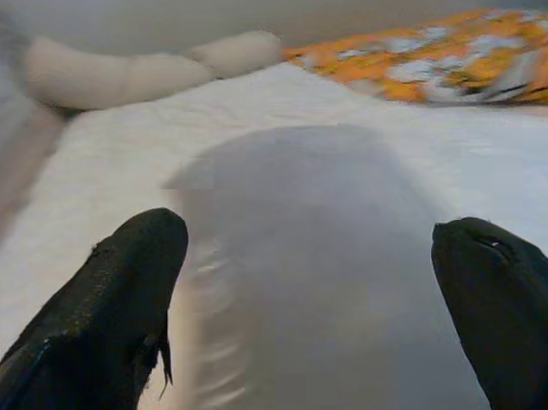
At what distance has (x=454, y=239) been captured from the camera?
9.2 centimetres

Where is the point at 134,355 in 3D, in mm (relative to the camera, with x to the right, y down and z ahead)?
(-24, 27, 70)

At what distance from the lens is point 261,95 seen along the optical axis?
968mm

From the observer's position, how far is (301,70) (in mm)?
1097

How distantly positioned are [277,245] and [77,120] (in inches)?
37.24

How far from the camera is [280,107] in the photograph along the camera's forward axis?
87.9 centimetres

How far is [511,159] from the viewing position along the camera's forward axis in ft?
1.79

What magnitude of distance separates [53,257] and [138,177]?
0.21 meters

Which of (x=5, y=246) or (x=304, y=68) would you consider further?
(x=304, y=68)

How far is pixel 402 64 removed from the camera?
97.6cm

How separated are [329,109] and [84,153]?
51.5 cm

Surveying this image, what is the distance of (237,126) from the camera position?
2.715ft

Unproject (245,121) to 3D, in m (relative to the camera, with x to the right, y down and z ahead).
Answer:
(-0.062, -0.178, 0.846)

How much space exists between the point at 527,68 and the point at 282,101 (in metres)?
0.48

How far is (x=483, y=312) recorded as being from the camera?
0.250 feet

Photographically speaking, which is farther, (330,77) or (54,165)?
(330,77)

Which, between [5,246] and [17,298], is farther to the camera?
[5,246]

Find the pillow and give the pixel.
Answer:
(304, 263)
